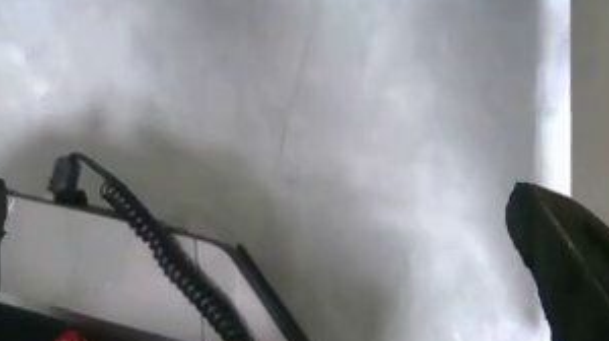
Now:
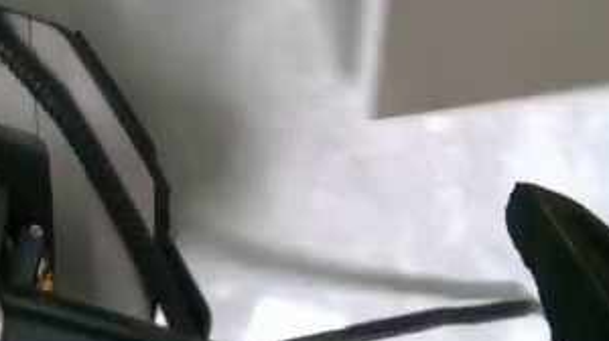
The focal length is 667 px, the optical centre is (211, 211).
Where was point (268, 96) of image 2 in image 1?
[431, 287]
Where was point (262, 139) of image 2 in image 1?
[427, 331]
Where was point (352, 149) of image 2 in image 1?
out of view
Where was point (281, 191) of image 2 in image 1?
out of view
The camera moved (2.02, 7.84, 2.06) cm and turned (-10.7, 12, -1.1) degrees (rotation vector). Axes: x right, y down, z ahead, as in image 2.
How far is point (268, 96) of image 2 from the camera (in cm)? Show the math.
In image 1: (431, 287)
Lens distortion: small
With the camera's turn undone = (431, 287) rotated by (10.7, -12, 1.1) degrees = (283, 164)
Parallax in y = 164 - 96 = 68 px
Pixels from centre = 164 - 211 = -47 px
Depth = (focal length × move down - pixels from centre × move ahead) / parallax = (667 × 7.84 - (-47) × 2.06) / 68 = (5229.28 - (-96.82)) / 68 = 5326.1 / 68 = 78.3 cm
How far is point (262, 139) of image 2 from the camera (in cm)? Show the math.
In image 1: (427, 331)
Lens distortion: small
With the camera's turn undone = (427, 331) rotated by (10.7, -12, 1.1) degrees = (277, 205)
Parallax in y = 205 - 139 = 66 px
Pixels from centre = 205 - 211 = -6 px
Depth = (focal length × move down - pixels from centre × move ahead) / parallax = (667 × 7.84 - (-6) × 2.06) / 66 = (5229.28 - (-12.36)) / 66 = 5241.64 / 66 = 79.4 cm
